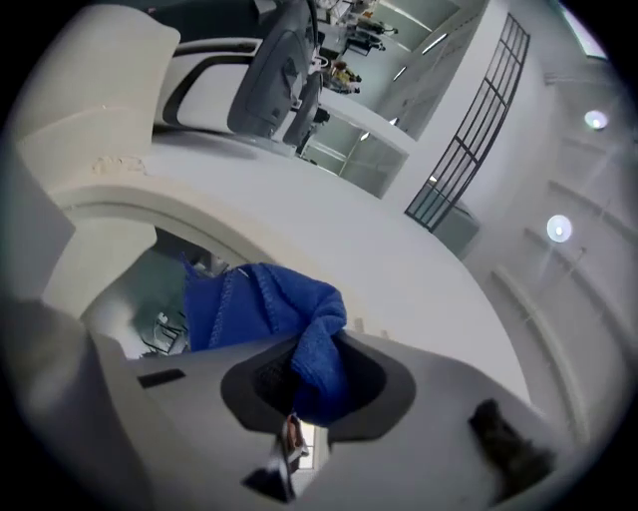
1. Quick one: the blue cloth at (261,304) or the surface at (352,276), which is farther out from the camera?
the surface at (352,276)
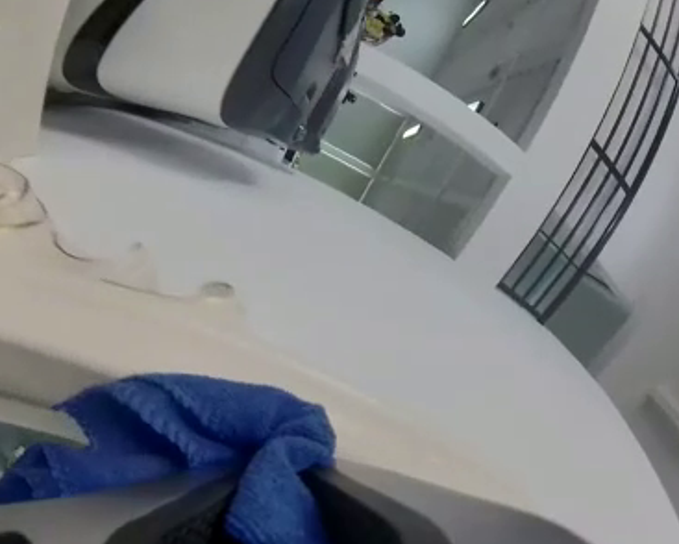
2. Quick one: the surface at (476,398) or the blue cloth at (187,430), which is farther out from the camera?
the surface at (476,398)
